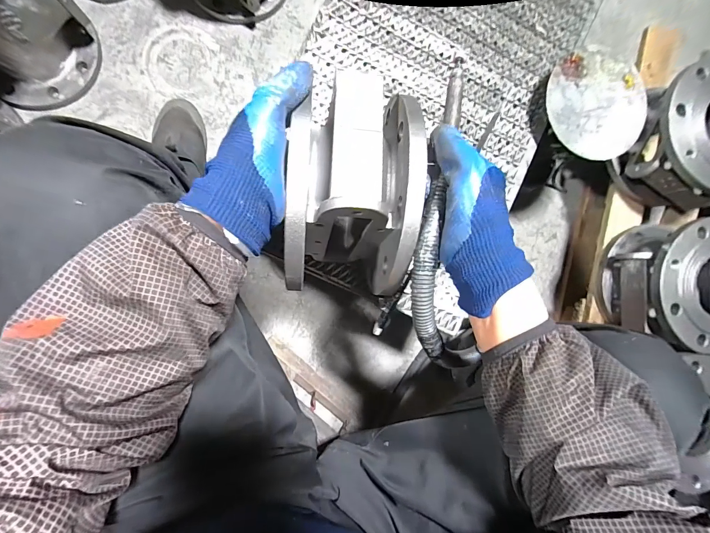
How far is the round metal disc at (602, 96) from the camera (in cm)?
48.2
